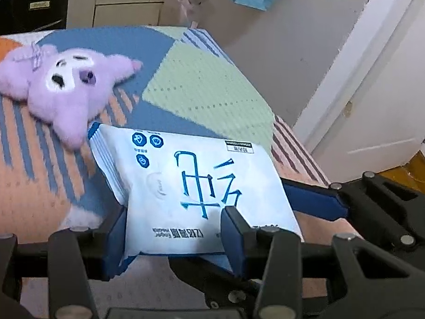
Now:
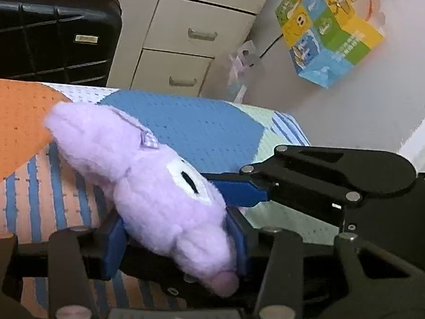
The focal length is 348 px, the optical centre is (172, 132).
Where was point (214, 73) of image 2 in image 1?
[166, 15]
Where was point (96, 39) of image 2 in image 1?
[48, 3]
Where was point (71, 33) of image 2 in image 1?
[26, 2]
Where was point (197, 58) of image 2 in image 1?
[148, 4]
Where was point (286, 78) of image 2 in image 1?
[229, 8]
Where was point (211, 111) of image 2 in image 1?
[128, 34]
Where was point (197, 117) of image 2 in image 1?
[115, 40]
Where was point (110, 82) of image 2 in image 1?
hidden
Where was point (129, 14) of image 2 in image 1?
out of view
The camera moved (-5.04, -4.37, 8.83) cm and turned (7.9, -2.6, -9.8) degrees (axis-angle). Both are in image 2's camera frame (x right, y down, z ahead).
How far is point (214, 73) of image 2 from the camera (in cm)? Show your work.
In image 1: (166, 15)
Lens distortion: too large to triangulate
Estimated depth ~ 115.3 cm
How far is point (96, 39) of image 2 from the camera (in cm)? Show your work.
In image 1: (48, 3)
Lens distortion: too large to triangulate
Estimated depth ~ 69.6 cm
